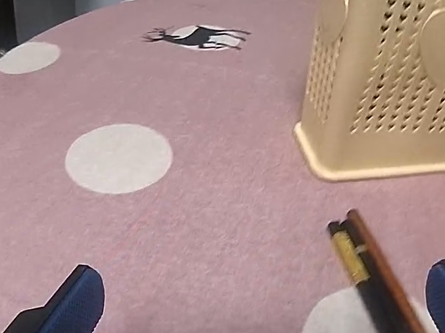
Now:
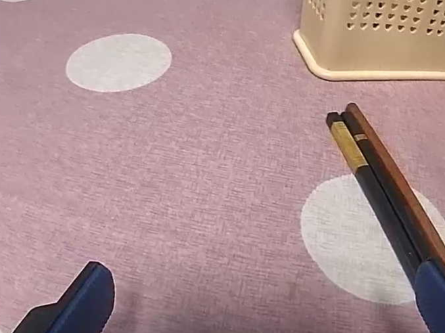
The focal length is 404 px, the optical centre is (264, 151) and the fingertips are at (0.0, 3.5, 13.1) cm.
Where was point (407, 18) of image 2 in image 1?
[410, 117]
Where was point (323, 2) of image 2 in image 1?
[326, 104]
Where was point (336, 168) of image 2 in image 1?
[337, 281]
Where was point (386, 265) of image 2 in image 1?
out of view
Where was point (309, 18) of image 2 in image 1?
[311, 116]
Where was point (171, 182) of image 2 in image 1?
[175, 299]
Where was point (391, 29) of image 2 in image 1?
[393, 129]
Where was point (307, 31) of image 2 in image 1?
[308, 127]
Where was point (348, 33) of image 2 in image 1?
[351, 136]
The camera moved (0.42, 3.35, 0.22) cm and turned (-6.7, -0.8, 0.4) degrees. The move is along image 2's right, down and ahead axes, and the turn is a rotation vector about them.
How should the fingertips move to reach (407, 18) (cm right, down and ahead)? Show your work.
Match in image 1: (410, 117)
Lens distortion: too large to triangulate
Depth by eye ≈ 22.9 cm
Right of the camera ≈ 8.8 cm
Down from the camera ≈ -8.2 cm
From the fingertips = (right, down, depth) - fingertips = (8.8, -8.2, 22.9) - (0.0, 3.5, 13.1) = (8.8, -11.7, 9.8) cm
Between the fingers? no
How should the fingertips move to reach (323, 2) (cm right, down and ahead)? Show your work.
Match in image 1: (326, 104)
Lens distortion: too large to triangulate
Depth by eye ≈ 22.9 cm
Right of the camera ≈ 3.5 cm
Down from the camera ≈ -9.0 cm
From the fingertips = (right, down, depth) - fingertips = (3.5, -9.0, 22.9) - (0.0, 3.5, 13.1) = (3.5, -12.5, 9.8) cm
Between the fingers? no
